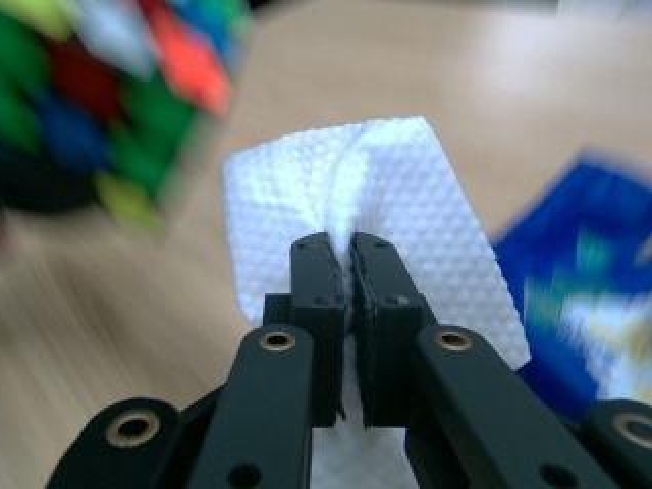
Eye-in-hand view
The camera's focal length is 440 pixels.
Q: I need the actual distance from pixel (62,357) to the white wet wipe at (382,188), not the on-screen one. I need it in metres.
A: Roughly 0.192 metres in a straight line.
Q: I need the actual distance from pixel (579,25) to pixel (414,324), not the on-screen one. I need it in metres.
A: Roughly 0.428 metres in a straight line.
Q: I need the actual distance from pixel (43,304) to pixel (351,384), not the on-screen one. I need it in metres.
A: Roughly 0.228 metres in a straight line.
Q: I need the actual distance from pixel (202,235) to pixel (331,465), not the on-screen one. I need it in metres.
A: Roughly 0.199 metres in a straight line.
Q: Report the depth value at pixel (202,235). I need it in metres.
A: Close to 0.270 metres.
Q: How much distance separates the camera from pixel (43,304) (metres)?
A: 0.247 metres or so.
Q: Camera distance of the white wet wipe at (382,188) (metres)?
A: Looks like 0.125 metres.
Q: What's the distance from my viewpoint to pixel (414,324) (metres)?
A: That's 0.076 metres.
